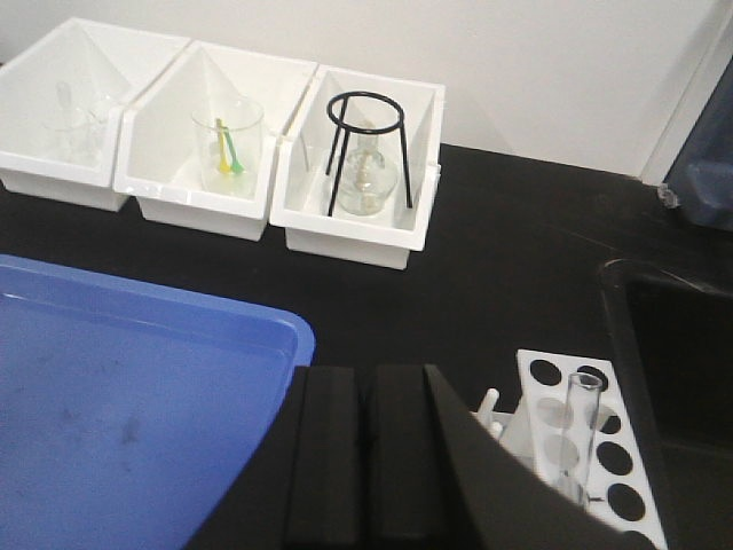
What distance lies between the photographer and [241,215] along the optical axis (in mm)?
562

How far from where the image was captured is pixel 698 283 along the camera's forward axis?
64.2 centimetres

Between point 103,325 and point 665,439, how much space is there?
1.654 feet

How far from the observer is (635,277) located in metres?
0.64

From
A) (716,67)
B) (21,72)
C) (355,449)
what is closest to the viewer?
(355,449)

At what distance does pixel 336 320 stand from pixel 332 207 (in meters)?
0.13

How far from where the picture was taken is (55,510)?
0.40 m

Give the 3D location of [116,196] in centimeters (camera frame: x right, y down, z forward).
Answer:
(-26.7, -6.7, 60.9)

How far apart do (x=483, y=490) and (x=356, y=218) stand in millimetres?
586

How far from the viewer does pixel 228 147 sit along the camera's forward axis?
623mm

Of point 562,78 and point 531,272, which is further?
point 562,78

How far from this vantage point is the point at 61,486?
0.41m

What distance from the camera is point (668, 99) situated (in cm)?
70.8

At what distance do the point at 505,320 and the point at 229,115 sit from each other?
419 mm

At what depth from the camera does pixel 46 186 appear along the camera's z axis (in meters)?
0.61

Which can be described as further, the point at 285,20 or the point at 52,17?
the point at 52,17

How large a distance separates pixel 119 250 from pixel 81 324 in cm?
10.1

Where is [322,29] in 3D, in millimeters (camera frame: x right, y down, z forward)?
(-56, -292, 720)

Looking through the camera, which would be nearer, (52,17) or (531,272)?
(531,272)

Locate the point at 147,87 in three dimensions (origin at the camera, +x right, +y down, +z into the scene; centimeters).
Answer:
(-23.3, -18.3, 60.6)

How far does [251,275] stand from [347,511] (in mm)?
515

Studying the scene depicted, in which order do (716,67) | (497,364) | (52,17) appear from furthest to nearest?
1. (52,17)
2. (716,67)
3. (497,364)

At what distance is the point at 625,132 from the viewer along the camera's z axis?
2.447 feet
